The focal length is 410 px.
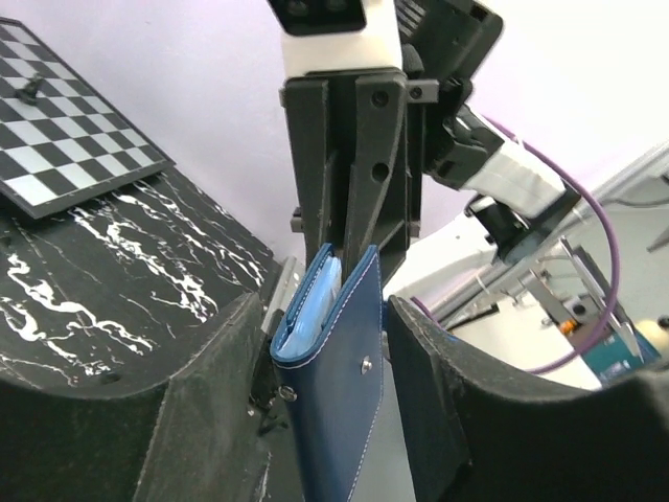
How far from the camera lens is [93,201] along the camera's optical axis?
0.515 m

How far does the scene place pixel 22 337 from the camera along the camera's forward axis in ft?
1.117

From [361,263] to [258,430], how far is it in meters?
0.370

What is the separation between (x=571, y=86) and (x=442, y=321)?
18.37 inches

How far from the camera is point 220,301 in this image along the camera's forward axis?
22.37 inches

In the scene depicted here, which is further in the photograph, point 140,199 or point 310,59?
point 140,199

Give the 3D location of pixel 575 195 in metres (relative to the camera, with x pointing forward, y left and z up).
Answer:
(0.464, -0.285, 0.068)

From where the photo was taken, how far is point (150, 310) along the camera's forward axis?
464mm

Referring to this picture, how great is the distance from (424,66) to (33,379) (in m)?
0.375

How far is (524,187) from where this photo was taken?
0.433 meters

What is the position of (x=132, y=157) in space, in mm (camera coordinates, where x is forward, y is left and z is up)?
(608, 291, 145)

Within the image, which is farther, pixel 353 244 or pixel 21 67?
pixel 21 67

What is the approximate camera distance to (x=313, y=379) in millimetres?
129

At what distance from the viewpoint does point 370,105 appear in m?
0.186

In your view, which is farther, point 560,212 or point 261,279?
point 261,279

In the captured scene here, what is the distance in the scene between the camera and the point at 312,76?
0.663ft

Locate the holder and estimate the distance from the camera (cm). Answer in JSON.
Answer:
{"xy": [339, 397], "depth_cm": 14.8}

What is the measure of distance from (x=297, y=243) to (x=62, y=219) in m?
0.414
